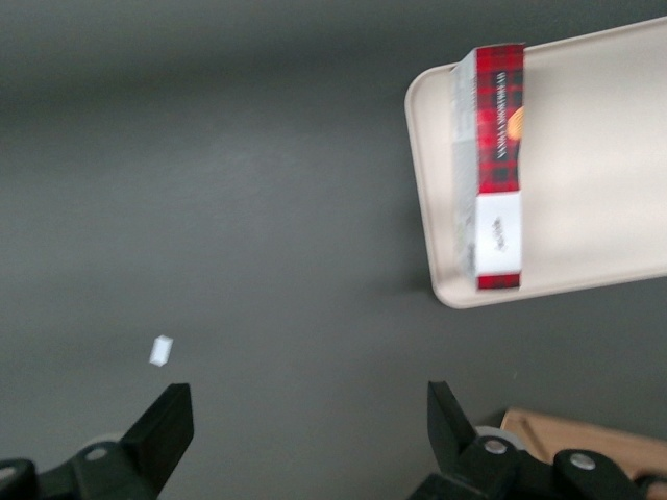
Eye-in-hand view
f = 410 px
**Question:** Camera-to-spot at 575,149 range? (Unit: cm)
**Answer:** 43.3 centimeters

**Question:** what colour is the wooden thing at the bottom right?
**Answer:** light brown

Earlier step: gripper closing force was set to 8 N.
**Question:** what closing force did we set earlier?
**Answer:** The closing force was set to 8 N.

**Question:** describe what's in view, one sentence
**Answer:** A plaid-patterned box stands on a cream tray on a dark grey surface, with a small white piece to the left, part of a brown wooden item at lower right and two black gripper fingers at the bottom edge.

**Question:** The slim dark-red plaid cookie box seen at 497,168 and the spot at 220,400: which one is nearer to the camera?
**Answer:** the slim dark-red plaid cookie box seen at 497,168

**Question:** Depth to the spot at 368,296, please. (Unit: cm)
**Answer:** 48.5 centimeters

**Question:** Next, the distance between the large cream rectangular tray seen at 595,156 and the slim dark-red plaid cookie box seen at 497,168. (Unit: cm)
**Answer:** 14.0 centimeters

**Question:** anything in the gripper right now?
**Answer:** no, nothing

